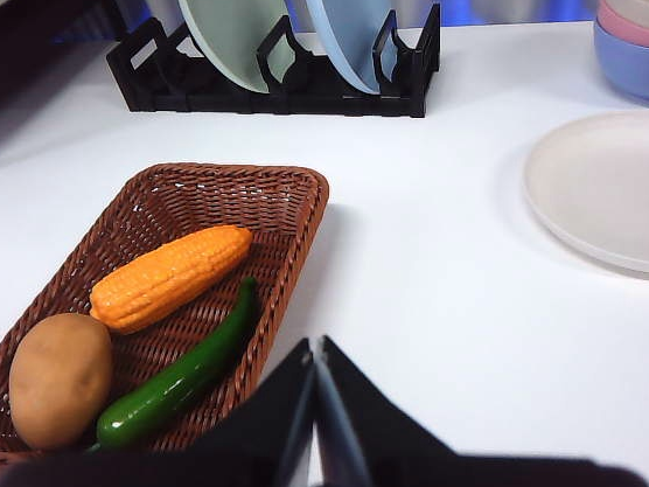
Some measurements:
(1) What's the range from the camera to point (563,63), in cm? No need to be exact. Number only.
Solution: 63
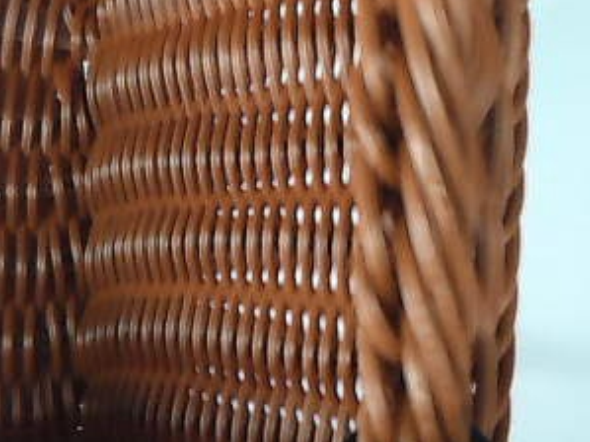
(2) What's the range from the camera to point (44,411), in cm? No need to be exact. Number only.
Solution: 25
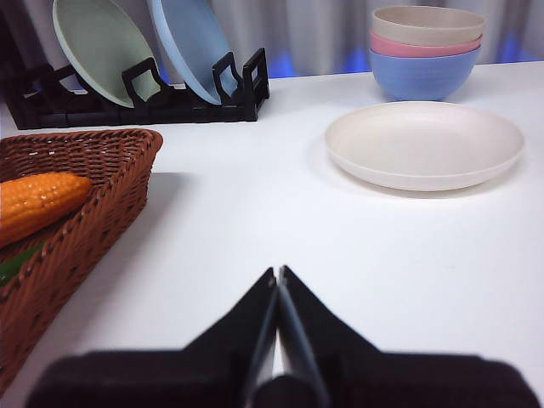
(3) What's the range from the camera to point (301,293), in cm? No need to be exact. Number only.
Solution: 11
